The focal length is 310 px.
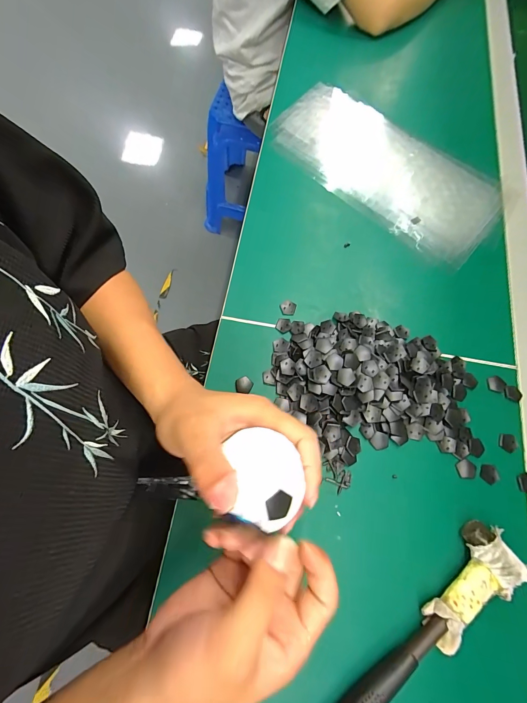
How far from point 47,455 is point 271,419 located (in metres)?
0.14

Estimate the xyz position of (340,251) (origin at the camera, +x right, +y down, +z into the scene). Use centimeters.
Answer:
(10.0, -13.0, 40.9)

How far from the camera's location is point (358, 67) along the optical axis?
0.53m

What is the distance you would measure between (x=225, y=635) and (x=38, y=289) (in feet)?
0.72

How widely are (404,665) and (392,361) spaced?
26.5 centimetres

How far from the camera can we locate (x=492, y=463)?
32.7cm

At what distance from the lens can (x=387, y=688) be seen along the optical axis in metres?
0.26

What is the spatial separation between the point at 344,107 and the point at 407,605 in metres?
0.64

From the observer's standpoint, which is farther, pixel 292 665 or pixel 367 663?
pixel 367 663

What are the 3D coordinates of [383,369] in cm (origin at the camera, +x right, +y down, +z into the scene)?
(13.0, 2.0, 33.9)

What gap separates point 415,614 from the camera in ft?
0.93

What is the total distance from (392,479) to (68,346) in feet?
1.03

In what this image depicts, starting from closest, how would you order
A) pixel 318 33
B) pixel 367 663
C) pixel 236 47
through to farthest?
pixel 367 663, pixel 318 33, pixel 236 47

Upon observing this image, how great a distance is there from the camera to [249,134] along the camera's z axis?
868 millimetres

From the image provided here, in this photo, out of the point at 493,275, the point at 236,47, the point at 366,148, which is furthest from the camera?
the point at 236,47

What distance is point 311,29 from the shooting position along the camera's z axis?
542 millimetres

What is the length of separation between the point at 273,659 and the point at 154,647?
0.236 feet

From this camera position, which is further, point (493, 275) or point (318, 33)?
point (318, 33)

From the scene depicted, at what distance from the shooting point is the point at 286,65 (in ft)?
1.88

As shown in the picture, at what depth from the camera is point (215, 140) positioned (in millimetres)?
960

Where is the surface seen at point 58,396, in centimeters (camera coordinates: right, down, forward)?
(-12.2, 2.7, 18.8)

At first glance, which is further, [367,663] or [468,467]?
[468,467]

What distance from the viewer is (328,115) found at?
1.530 ft
